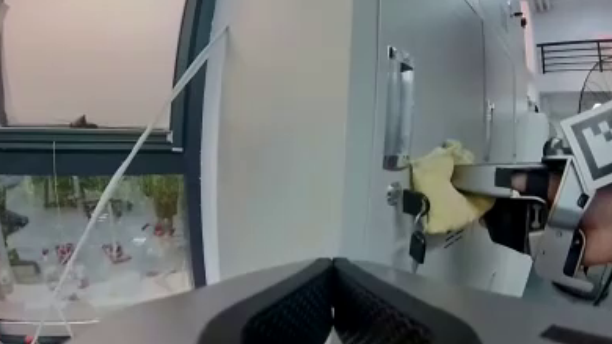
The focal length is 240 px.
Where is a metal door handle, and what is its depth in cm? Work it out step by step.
Location: (400, 62)
Endpoints: (396, 169), (402, 53)
Size in pixels = √((402 − 396)² + (169 − 53)²) = 116 px
True size ≈ 10.8 cm
Depth = focal length × true size / size in pixels = 240 × 10.8 / 116 = 22.3 cm
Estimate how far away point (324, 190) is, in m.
0.189
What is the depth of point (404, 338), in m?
0.060
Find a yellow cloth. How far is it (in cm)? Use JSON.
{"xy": [452, 211], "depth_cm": 21.3}
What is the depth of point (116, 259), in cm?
94.5
